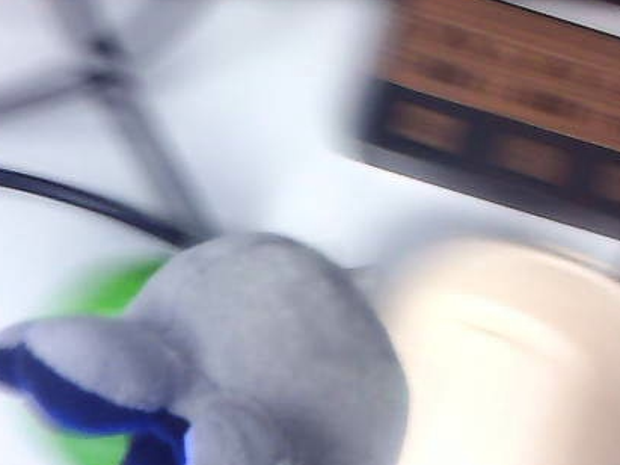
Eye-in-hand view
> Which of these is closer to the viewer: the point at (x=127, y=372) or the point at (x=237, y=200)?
The point at (x=127, y=372).
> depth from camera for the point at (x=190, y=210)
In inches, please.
11.0 inches.
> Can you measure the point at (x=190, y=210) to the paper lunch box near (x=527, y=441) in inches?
6.6 inches.
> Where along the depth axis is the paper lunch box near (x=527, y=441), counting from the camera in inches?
11.2 inches.
